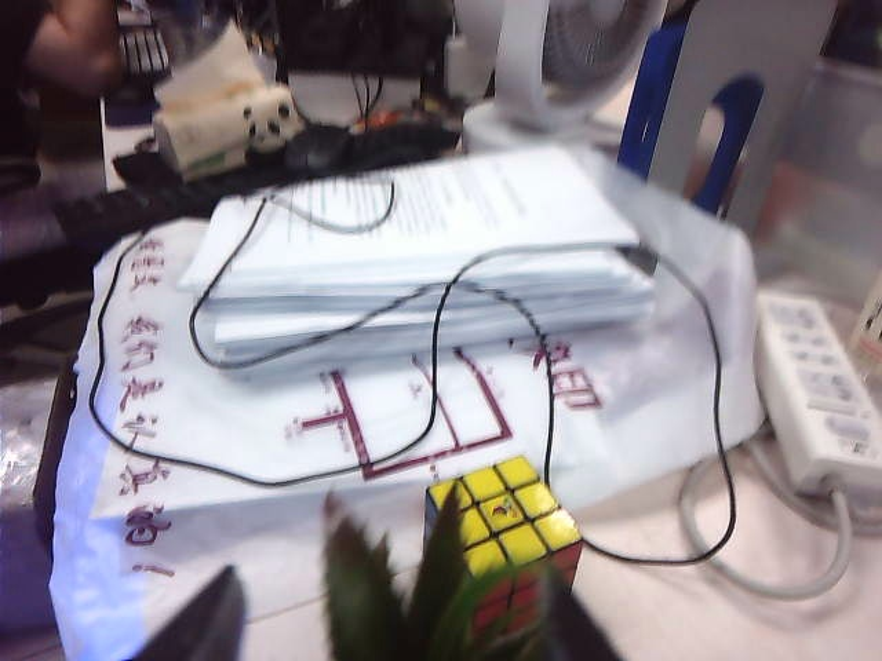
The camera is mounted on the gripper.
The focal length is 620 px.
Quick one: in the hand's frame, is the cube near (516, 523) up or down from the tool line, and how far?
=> Go 6.0 in down.
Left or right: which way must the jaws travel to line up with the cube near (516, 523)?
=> Looks like right.
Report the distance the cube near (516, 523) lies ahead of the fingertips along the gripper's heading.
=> Around 5.7 in forward.
